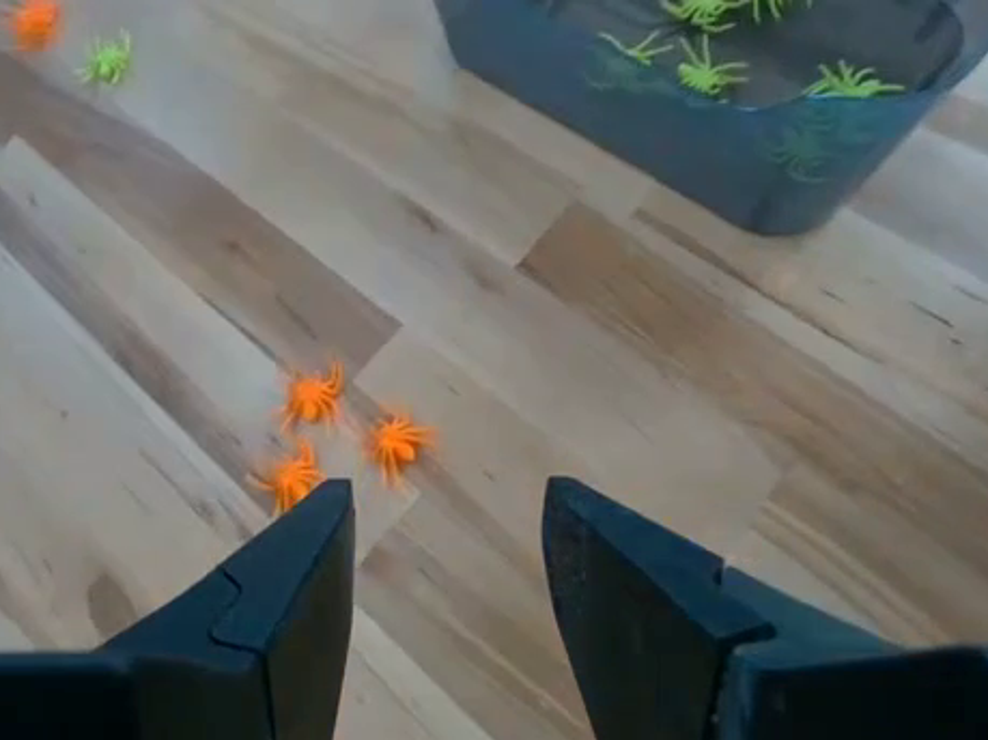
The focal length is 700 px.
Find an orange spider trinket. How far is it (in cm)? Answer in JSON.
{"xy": [394, 442], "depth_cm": 25.8}
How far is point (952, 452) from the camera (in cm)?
22.0
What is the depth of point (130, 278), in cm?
30.8
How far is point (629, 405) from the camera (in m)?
0.24
